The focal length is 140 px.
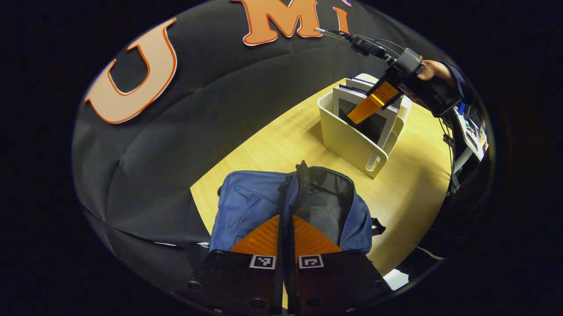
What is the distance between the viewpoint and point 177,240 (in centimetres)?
40.1

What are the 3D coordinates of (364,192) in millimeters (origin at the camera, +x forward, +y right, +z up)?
(351, 250, -105)

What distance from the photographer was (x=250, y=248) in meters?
0.078

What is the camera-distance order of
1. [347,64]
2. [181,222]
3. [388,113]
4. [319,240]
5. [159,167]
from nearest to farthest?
[319,240]
[388,113]
[159,167]
[181,222]
[347,64]

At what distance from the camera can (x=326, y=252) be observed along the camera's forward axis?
72 mm

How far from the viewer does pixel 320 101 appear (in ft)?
1.116

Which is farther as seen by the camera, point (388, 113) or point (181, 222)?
point (181, 222)

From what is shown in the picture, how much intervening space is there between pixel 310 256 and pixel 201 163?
0.556 m

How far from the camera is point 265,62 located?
0.346 m

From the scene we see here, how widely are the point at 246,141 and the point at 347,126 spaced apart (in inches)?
16.74

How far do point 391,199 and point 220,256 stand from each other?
452 millimetres

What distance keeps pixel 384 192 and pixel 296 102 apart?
57.7 cm

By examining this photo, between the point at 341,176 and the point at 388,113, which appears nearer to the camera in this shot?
the point at 388,113

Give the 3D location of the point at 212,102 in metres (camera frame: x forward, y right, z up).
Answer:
(0.360, -0.206, 0.203)

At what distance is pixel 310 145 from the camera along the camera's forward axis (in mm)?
501

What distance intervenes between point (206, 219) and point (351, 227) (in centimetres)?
48.7

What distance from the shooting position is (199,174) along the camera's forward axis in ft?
1.740

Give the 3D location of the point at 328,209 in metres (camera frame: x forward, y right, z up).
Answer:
(0.324, 0.124, -0.140)

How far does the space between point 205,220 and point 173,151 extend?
31.3 centimetres

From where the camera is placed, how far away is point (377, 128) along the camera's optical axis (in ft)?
0.856

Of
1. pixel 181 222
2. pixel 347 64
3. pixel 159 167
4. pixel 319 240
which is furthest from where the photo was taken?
pixel 347 64

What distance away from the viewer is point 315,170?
33.7cm

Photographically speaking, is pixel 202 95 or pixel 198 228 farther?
pixel 198 228
